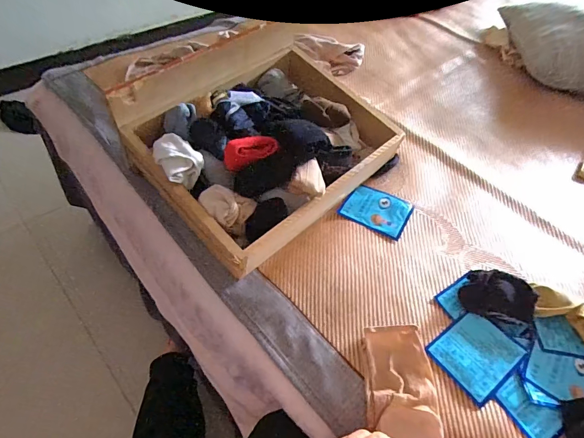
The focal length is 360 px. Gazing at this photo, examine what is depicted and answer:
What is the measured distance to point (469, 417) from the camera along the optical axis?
1.421ft

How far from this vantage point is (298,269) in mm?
543

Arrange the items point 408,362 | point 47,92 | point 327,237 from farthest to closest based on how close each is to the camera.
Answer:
point 47,92 > point 327,237 > point 408,362

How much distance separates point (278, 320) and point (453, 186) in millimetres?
409

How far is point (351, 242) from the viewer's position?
0.57 metres

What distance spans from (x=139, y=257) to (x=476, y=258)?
1.963 feet

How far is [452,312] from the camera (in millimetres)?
513

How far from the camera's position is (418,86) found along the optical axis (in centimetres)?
87.1

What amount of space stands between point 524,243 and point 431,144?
0.24 metres

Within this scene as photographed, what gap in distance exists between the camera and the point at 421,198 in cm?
65.1

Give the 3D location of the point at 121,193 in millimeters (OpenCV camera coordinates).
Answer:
(-310, -46, 662)

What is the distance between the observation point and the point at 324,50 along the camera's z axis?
84.1 centimetres

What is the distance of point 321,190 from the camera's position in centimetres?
52.9

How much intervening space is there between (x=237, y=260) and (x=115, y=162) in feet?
1.11

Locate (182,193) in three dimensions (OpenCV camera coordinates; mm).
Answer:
(-157, -36, 518)

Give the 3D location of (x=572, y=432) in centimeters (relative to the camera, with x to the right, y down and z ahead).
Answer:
(31.9, 24.3, 41.5)

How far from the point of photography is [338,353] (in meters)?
0.48

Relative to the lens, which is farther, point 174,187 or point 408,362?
point 174,187

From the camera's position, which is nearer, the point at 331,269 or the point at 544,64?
the point at 331,269

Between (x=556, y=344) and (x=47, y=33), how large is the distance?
6.947 feet

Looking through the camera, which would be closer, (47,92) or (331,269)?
(331,269)

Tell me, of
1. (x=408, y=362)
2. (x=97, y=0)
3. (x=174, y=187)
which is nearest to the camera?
(x=408, y=362)

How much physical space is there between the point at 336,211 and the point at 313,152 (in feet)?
0.36
